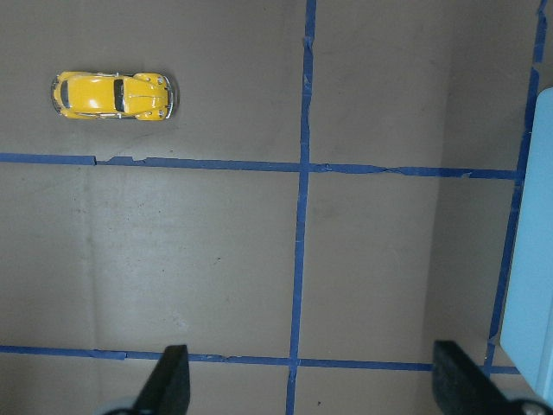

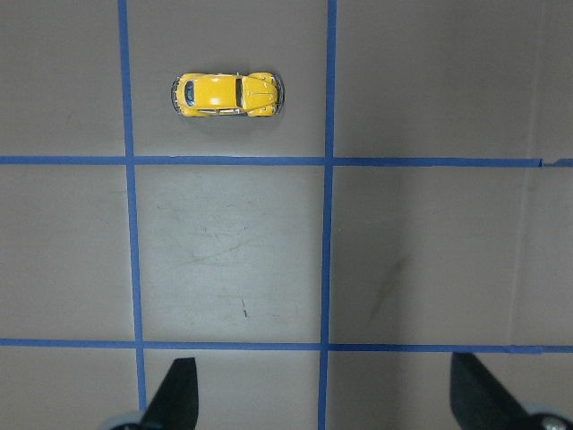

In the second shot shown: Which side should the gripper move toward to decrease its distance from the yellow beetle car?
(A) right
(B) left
B

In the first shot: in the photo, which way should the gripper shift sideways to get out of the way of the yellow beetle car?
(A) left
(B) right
B

